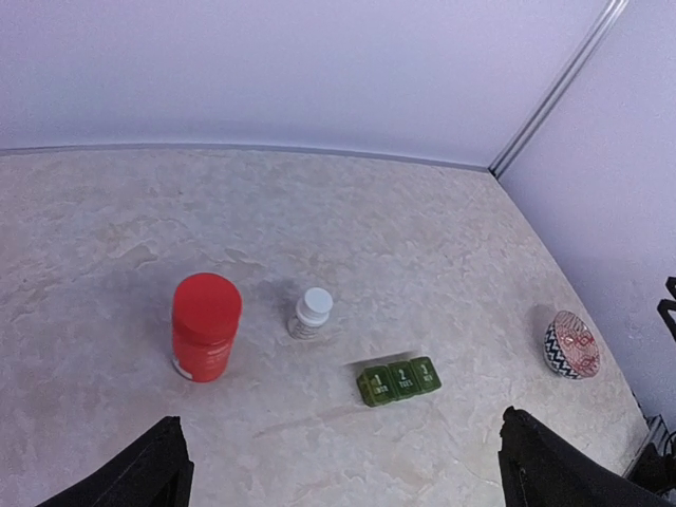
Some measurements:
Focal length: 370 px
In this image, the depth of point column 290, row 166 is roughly 56.7 centimeters.
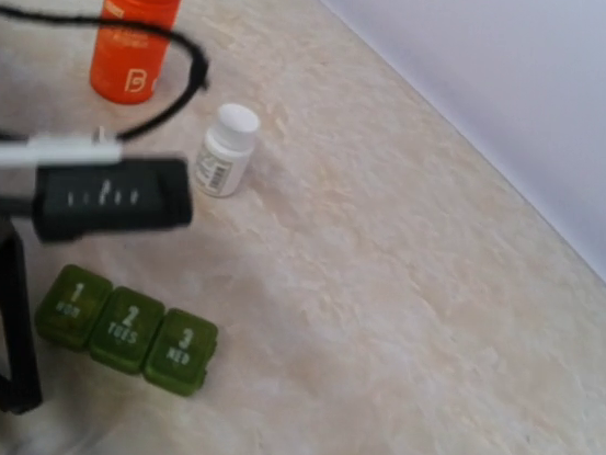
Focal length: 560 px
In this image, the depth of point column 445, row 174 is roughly 52.0 centimeters.
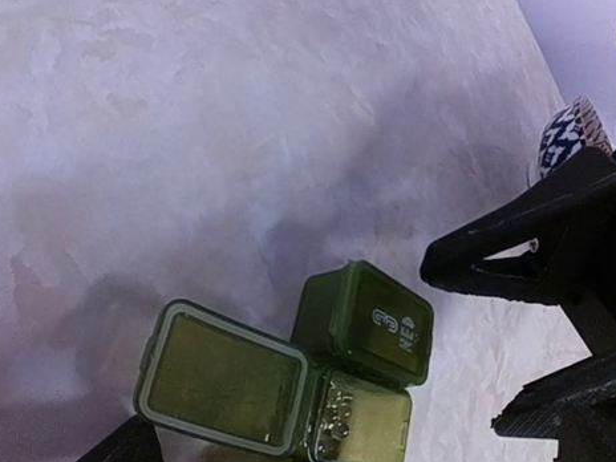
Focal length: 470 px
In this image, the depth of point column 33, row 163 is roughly 10.0 centimeters.
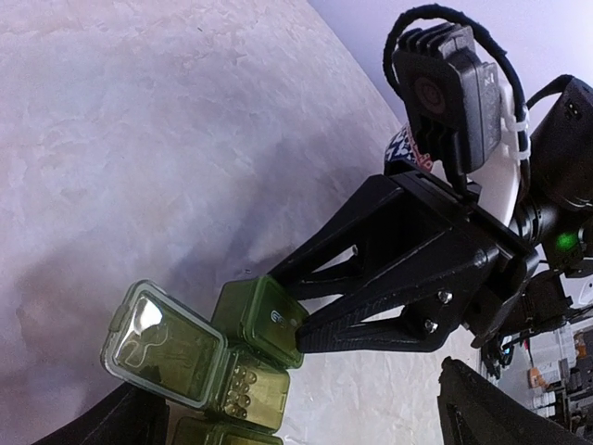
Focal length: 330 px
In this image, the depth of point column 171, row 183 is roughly 15.1 centimeters.
